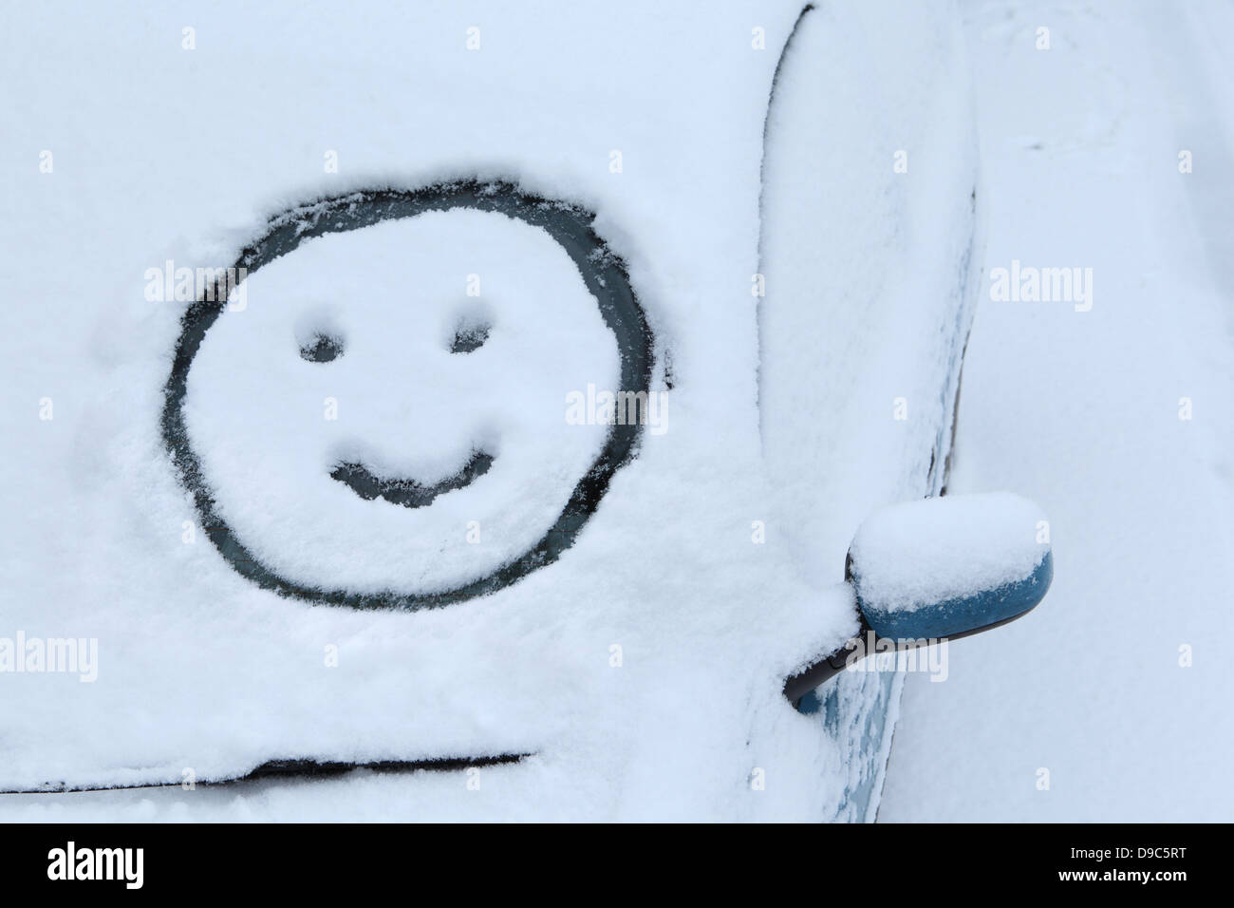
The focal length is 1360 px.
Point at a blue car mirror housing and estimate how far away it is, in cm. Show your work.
Pixel: (941, 575)
Opposite edges: (785, 683), (1044, 520)
Size in pixels = sqrt((1044 - 785)^2 + (683 - 520)^2) = 306 px
True size: about 27.0 cm
Distance from the camera = focal length * true size / size in pixels = 1360 * 27.0 / 306 = 120.0 cm
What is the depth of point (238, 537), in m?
1.257
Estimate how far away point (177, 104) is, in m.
1.429
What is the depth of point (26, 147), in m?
1.429
